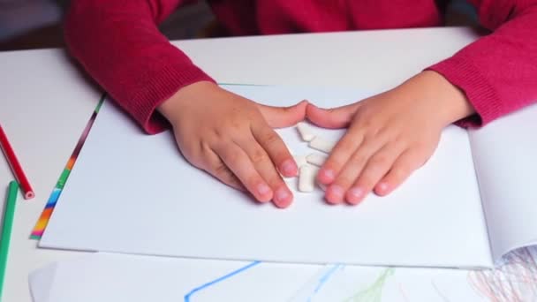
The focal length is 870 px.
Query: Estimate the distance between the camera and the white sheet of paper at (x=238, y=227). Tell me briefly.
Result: It's 588 mm away.
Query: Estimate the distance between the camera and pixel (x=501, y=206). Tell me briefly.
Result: It's 586 mm away.
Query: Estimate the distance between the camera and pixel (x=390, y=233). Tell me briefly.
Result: It's 575 mm away.
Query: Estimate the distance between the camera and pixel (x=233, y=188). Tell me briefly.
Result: It's 621 mm away.
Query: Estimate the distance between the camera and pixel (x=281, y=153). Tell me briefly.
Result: It's 632 mm away.
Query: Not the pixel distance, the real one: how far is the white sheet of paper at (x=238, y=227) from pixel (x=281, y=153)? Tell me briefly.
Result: Roughly 73 mm in a straight line.
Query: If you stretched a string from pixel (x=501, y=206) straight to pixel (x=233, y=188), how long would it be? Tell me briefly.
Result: Roughly 184 mm in a straight line.
